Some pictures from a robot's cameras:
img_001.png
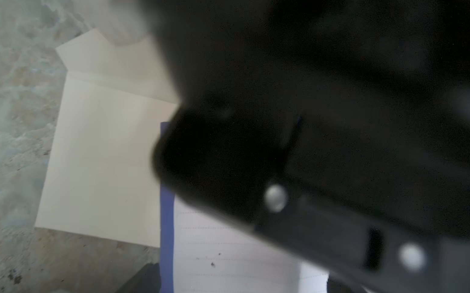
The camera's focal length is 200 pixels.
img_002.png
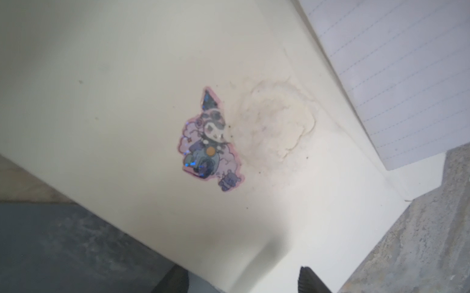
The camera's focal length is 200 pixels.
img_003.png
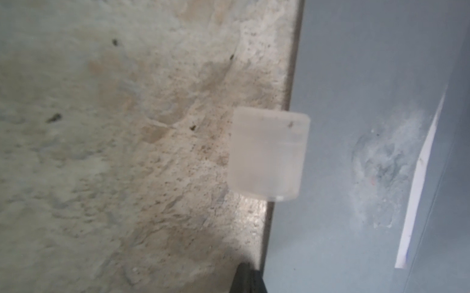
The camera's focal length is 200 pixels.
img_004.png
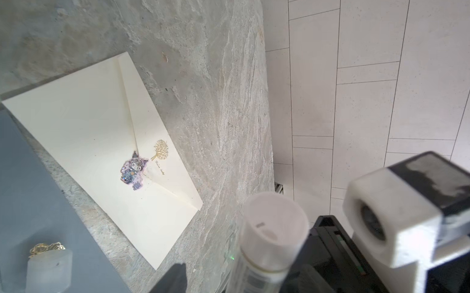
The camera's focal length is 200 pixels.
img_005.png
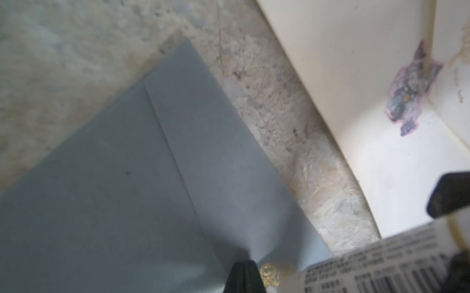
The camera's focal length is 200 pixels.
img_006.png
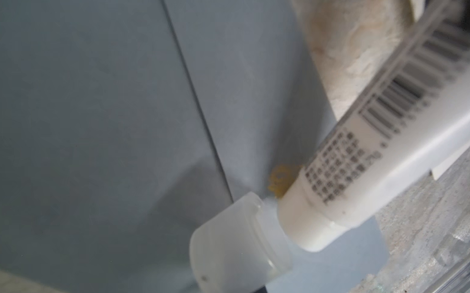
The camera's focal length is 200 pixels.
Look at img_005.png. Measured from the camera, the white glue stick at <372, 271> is 5.8 cm away.
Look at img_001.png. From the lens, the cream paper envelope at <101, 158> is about 15.5 cm away.
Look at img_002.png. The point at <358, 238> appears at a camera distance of 12.0 cm.
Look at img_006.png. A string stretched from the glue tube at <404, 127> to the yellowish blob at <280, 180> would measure 4.8 cm.
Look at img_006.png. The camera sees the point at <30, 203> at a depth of 5.8 cm.
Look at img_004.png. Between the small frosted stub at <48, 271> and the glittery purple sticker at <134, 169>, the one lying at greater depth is the glittery purple sticker.
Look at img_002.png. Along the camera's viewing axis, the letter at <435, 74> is 8.6 cm out.
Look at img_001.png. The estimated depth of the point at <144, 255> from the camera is 14.4 cm.
